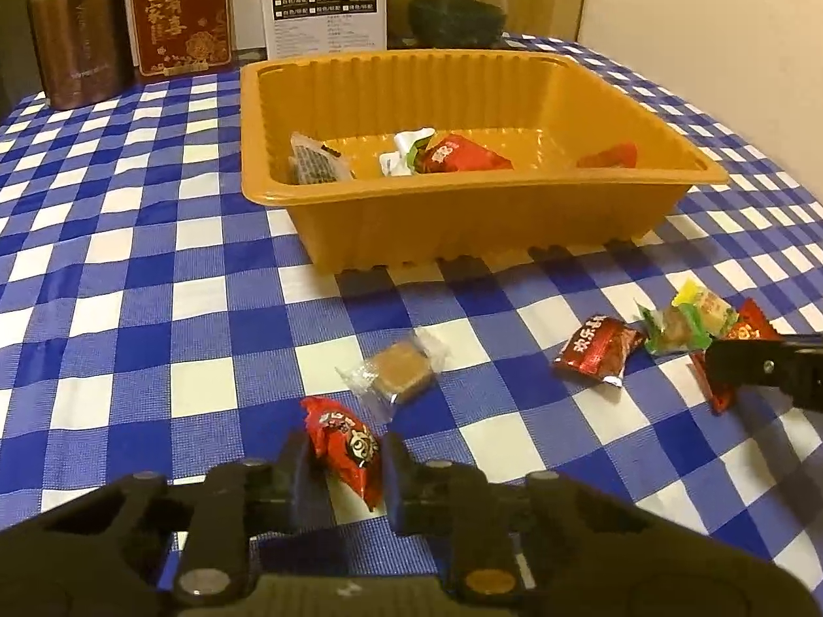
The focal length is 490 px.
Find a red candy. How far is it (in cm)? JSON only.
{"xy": [340, 439], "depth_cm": 14.9}
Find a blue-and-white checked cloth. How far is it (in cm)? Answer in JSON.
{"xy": [97, 312], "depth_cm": 22.5}
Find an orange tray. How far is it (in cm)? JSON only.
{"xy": [544, 112], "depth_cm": 36.7}
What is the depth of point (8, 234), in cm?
27.6
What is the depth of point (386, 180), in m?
0.19
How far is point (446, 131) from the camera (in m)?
0.37
